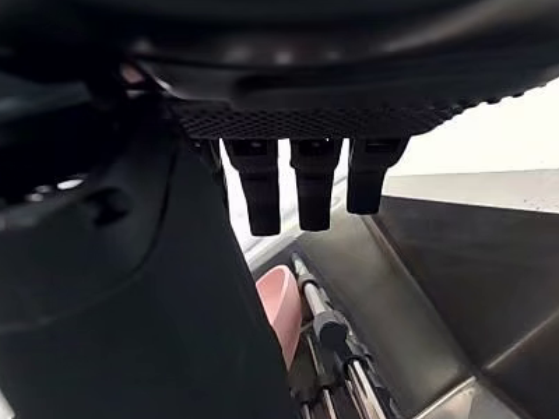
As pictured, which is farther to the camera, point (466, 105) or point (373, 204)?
point (373, 204)

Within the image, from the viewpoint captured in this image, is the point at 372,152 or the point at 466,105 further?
the point at 372,152

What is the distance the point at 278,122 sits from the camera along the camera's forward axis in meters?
0.075

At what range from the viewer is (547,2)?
0.049 metres

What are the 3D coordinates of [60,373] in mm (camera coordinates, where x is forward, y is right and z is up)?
(52, -26, -19)

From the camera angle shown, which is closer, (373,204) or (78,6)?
(78,6)

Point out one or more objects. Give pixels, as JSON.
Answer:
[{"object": "plate", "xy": [280, 310]}]

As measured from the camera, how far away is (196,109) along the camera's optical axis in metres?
0.068

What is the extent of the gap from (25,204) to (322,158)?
99 mm

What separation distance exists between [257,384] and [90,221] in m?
0.039

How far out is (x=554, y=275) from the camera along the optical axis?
14.3 cm

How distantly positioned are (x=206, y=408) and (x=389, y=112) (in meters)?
0.056

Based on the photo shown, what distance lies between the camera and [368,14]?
0.153 ft

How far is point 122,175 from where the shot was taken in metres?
0.050

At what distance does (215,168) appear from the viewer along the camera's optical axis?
11.0 centimetres

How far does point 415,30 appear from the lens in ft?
0.162

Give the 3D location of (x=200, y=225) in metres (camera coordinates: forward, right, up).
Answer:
(0.060, -0.011, -0.002)
